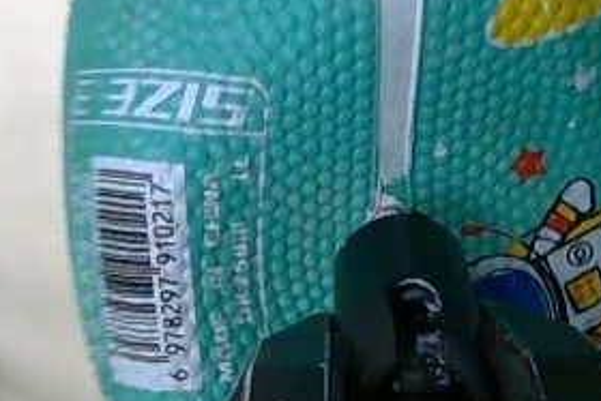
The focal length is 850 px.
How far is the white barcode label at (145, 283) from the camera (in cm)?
11.9
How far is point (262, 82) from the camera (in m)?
0.110
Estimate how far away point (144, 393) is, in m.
0.121
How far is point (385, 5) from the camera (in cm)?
10.6
